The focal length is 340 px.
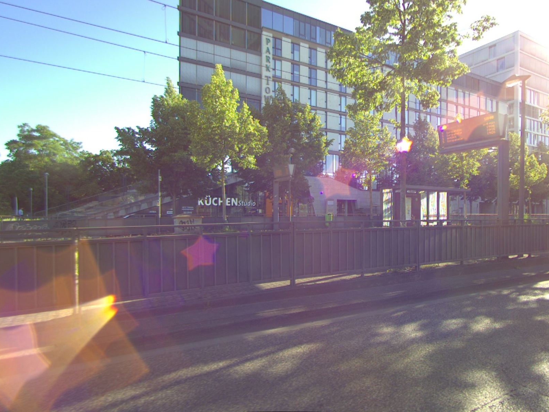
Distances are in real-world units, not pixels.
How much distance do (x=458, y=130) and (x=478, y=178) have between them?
40.5 m

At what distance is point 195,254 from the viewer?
449 cm

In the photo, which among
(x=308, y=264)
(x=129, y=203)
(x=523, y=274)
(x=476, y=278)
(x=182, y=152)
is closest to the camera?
(x=308, y=264)

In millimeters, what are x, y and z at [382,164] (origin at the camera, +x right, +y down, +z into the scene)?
(6950, -2532, 21586)

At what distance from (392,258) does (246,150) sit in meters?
12.4

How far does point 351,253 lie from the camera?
579cm

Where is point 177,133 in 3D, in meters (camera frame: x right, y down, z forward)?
(-7.17, -5.17, 25.51)

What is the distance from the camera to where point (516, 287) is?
6.30 metres

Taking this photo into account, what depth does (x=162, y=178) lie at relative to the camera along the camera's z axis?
26.6m

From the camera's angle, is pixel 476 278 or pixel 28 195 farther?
pixel 28 195

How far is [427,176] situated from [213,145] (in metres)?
31.4

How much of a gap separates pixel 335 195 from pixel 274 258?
4759cm

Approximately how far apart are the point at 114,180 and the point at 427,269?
66197 millimetres

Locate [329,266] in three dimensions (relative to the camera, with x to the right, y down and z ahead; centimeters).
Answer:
(92, 96, 554)

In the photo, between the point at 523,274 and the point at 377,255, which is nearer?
the point at 377,255

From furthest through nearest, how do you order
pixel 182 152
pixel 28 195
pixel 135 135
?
pixel 28 195 → pixel 135 135 → pixel 182 152

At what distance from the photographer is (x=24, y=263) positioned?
12.0 feet

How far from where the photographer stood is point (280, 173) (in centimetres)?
1811

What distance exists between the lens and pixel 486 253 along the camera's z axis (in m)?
7.63

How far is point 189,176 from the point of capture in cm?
2848

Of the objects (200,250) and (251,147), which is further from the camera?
(251,147)

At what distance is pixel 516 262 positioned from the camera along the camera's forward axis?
7.98m

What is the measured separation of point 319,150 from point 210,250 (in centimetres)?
2793
